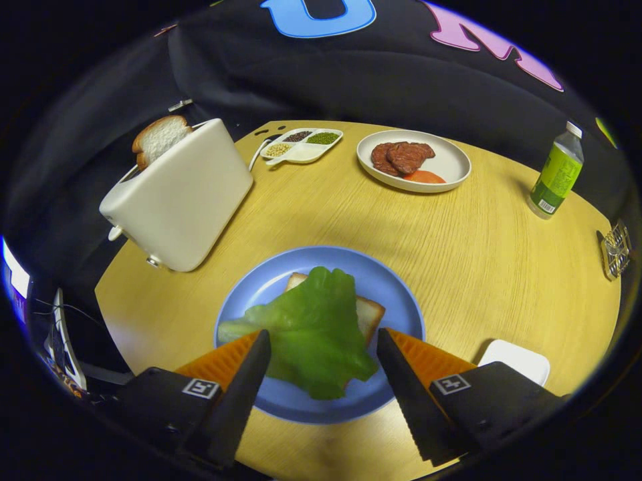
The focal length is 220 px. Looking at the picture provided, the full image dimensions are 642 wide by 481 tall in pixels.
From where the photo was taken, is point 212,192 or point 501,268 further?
point 212,192

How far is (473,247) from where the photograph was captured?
224mm

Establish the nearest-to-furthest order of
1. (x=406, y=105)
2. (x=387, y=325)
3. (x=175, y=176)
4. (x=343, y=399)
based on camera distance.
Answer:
(x=343, y=399) < (x=387, y=325) < (x=175, y=176) < (x=406, y=105)

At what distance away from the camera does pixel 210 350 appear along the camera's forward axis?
19.6 cm

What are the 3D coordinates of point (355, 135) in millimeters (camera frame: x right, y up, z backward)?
(79, 283, -456)

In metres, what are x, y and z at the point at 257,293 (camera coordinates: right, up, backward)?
(-0.067, -0.064, -0.220)

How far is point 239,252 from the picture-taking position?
28.2 cm

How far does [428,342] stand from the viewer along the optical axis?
17.1cm

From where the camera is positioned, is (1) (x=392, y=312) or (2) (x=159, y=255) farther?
(2) (x=159, y=255)

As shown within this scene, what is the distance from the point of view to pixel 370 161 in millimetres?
355

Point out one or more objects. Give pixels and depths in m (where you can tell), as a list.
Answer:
- white toaster [182,198]: 0.222 m
- round blue plate [399,300]: 0.190 m
- pale wooden desk [494,267]: 0.201 m
- floppy green lettuce leaf [313,334]: 0.146 m
- green-labelled bottle [554,174]
- small white tray [517,361]

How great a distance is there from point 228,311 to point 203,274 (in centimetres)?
10.5

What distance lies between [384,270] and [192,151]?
271 millimetres

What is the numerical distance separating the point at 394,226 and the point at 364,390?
0.217 m

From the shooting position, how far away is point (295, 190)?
350 millimetres

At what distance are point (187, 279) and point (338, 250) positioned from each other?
21.9 centimetres

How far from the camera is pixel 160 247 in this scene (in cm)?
21.2

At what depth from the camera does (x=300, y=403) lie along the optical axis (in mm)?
143
